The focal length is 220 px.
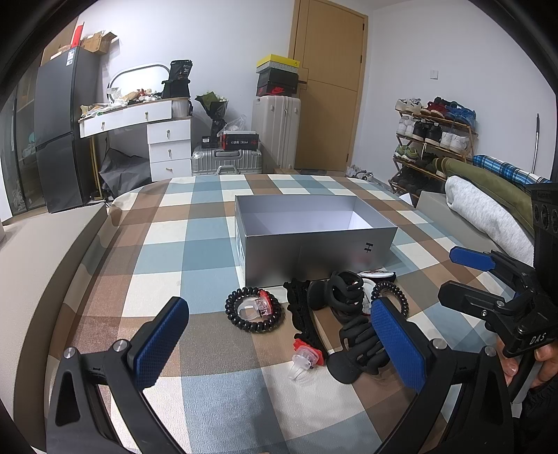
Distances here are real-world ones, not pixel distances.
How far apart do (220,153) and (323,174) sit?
1277mm

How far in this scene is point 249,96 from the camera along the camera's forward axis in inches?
65.19

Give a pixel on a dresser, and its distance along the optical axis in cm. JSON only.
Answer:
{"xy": [153, 139], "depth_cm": 125.5}

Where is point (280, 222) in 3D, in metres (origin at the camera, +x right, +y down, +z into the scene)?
(0.002, -0.022, 0.291)

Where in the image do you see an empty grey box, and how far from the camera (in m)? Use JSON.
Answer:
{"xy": [314, 240], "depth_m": 0.204}

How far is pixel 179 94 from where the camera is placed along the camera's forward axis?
1.197m

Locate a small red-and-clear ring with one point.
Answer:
(304, 356)

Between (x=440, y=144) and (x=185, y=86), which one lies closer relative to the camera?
(x=440, y=144)

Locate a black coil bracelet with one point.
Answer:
[253, 313]

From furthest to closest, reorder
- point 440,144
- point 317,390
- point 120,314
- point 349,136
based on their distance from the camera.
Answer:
point 349,136
point 440,144
point 120,314
point 317,390

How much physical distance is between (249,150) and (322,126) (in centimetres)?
114.9

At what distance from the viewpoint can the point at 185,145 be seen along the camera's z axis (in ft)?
4.551

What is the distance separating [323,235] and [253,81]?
2.012 m

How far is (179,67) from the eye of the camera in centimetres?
105.0

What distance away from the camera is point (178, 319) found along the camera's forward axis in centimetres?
9.1

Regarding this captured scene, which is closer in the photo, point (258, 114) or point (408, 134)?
point (408, 134)

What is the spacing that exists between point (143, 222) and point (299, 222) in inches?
10.02

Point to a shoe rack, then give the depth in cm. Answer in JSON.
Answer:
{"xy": [439, 149], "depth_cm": 107.8}

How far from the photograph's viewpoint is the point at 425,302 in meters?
0.216

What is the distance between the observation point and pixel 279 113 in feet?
4.646

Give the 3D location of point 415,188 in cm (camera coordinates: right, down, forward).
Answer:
(105.1, -38.7, 139.2)

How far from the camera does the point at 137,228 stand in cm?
28.9
